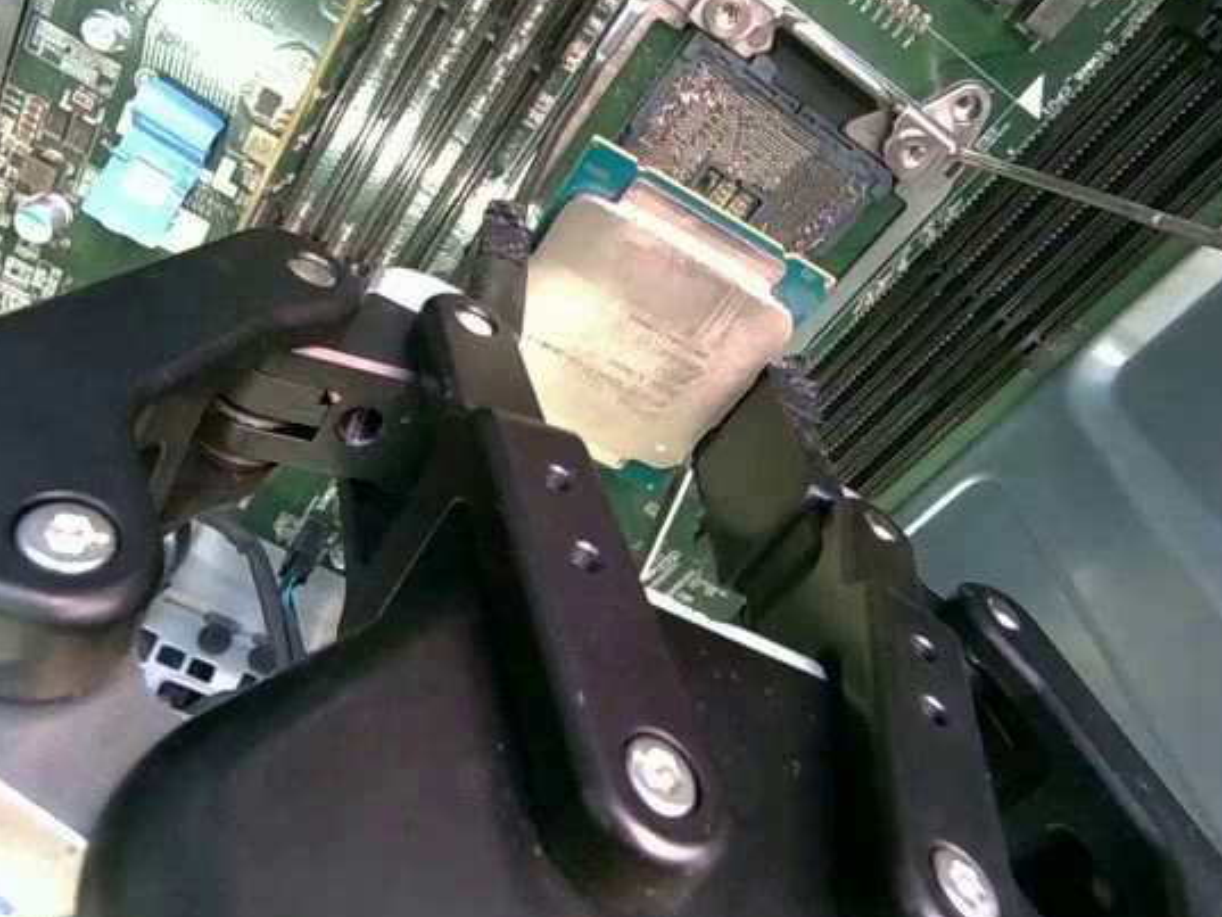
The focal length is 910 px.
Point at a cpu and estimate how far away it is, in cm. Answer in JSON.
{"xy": [654, 335], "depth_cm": 14.5}
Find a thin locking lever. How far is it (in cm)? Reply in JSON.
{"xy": [1116, 205], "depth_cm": 13.8}
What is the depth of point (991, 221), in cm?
18.6
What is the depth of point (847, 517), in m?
0.120
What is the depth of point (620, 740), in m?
0.062
